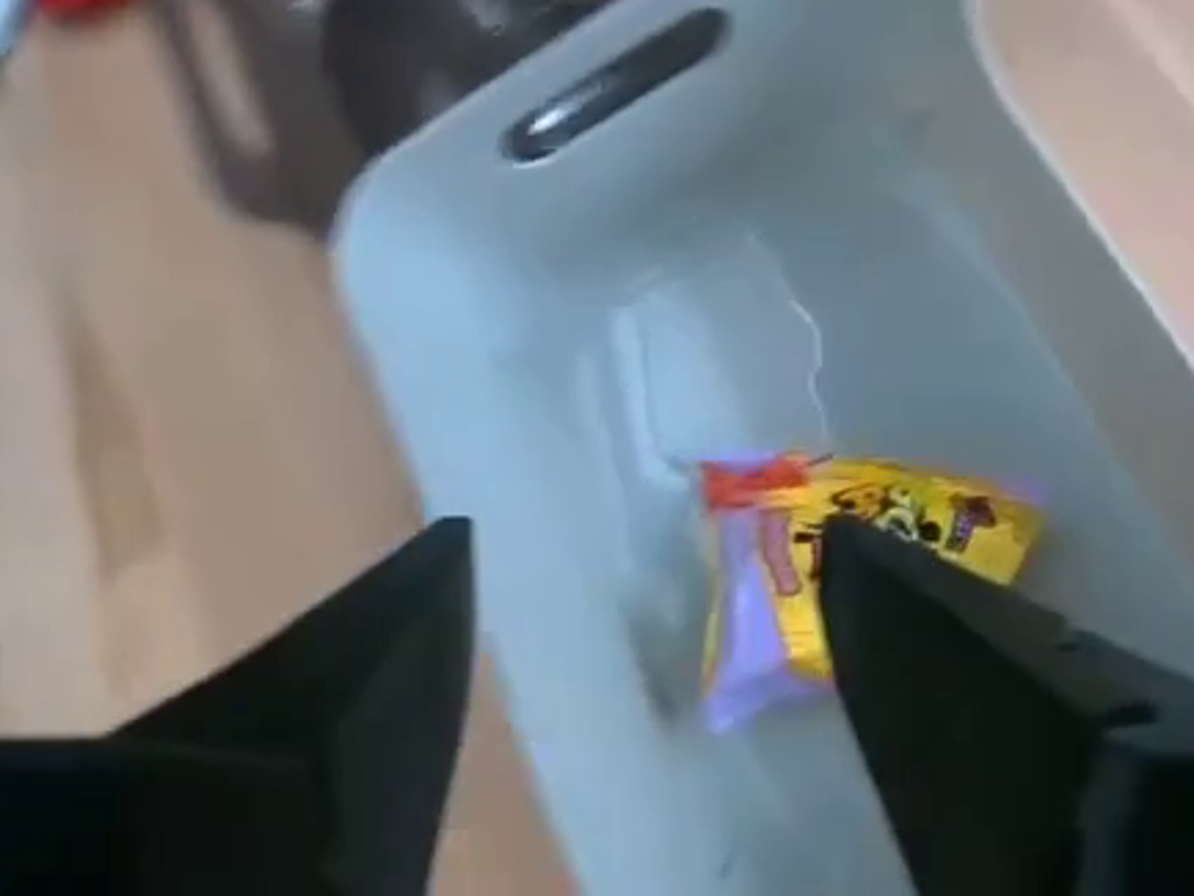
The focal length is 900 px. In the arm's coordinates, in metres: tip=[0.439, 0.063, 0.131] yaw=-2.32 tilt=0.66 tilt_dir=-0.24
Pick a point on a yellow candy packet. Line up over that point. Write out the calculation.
Yellow candy packet: at (773, 497)
Where the gripper would land: (783, 568)
Gap right in the picture ≈ -0.002 m
Gap up in the picture ≈ 0.017 m
Picture right, in the arm's axes = (cos(yaw), sin(yaw)) = (cos(-2.32), sin(-2.32)) = (-0.681, -0.732)
Picture up, in the arm's axes = (-sin(yaw), cos(yaw)) = (0.732, -0.681)
Move = gap right * picture right + gap up * picture up = -0.002 * (-0.681, -0.732) + 0.017 * (0.732, -0.681) = (0.014, -0.010) m
Goal = tip + move = (0.439, 0.063) + (0.014, -0.010) = (0.453, 0.053) m
Length of the move = sqrt(0.014^2 + (-0.010)^2) = 0.017 m
Lined up already (within 0.02 m)? 0.017 < 0.02, so yes
